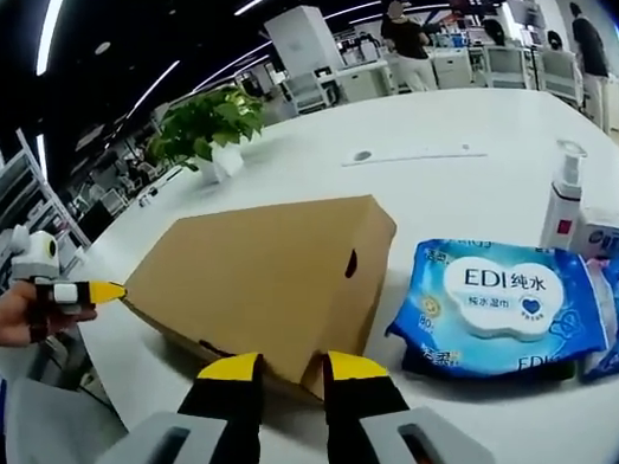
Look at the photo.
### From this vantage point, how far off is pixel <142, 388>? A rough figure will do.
The scene depth at pixel <142, 388> is 23cm.

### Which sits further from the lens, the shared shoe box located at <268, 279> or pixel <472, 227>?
For pixel <472, 227> versus the shared shoe box located at <268, 279>, the deeper object is pixel <472, 227>.

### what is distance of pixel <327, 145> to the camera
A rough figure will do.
The distance between the camera and pixel <327, 145> comes out to 62cm.

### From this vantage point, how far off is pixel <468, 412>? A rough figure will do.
From where the picture was taken, pixel <468, 412> is about 12cm away.

